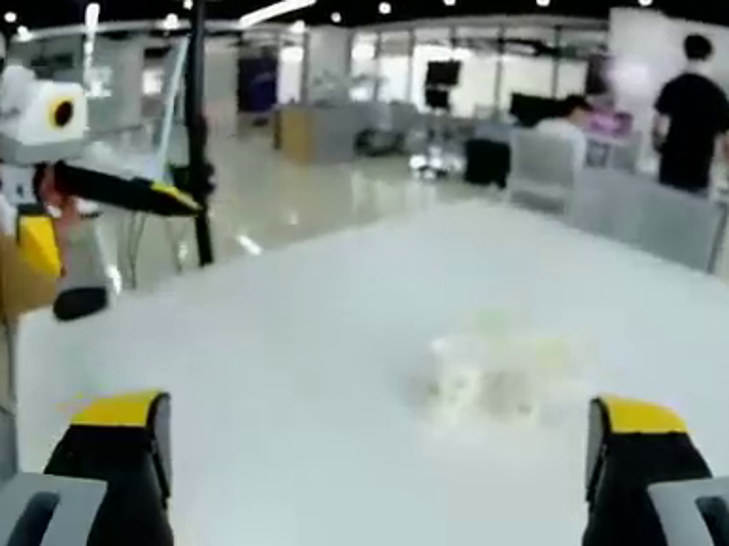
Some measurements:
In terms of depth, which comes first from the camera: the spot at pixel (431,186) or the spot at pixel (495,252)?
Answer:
the spot at pixel (495,252)
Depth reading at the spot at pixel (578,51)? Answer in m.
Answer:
4.53 metres
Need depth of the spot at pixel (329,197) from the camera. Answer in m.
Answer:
4.22 metres
